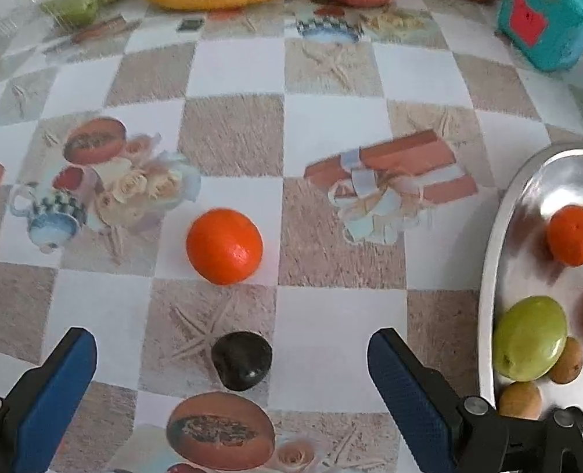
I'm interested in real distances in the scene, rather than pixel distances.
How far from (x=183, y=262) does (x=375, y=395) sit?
0.120 metres

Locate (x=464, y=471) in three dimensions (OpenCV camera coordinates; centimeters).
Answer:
(3.7, 4.6, 5.4)

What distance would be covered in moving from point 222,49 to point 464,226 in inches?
8.06

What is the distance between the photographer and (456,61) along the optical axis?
0.763 feet

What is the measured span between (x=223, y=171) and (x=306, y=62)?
103 mm

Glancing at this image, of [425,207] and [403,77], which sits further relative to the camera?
[403,77]

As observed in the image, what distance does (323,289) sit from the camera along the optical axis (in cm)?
17.6

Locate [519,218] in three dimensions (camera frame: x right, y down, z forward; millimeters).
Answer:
(129, -9, 170)

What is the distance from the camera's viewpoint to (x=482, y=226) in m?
0.186

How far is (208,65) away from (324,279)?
0.560 feet

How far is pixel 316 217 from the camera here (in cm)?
18.9

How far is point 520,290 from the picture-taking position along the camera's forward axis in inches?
6.74

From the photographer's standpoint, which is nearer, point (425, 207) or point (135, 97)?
point (425, 207)

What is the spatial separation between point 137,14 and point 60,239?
0.772 ft

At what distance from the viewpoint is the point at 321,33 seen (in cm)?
24.2

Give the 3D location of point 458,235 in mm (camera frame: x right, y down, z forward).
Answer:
(94, -1, 184)

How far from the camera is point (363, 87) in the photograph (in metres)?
0.220

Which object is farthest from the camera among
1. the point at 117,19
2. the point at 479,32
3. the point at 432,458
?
the point at 117,19

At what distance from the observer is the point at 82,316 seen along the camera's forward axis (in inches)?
6.69

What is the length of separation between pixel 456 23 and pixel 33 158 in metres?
0.373

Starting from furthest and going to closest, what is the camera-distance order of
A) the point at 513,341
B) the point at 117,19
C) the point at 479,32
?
the point at 117,19 > the point at 479,32 > the point at 513,341

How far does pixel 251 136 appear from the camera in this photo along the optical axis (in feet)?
0.681

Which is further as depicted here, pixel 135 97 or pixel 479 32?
pixel 479 32
